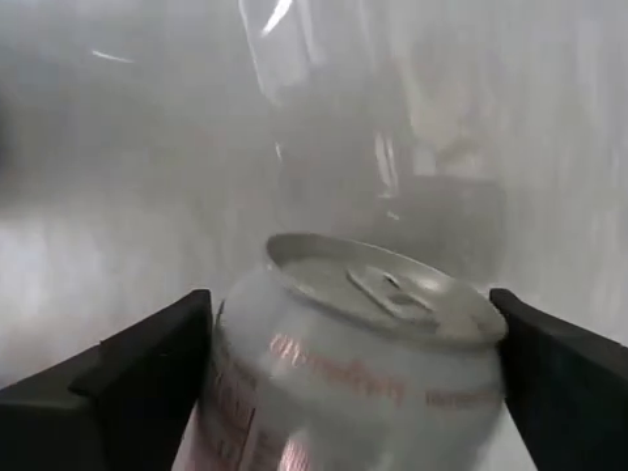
Operator: The silver-topped can within 9 cm of the fingers' ends?
Robot: Yes.
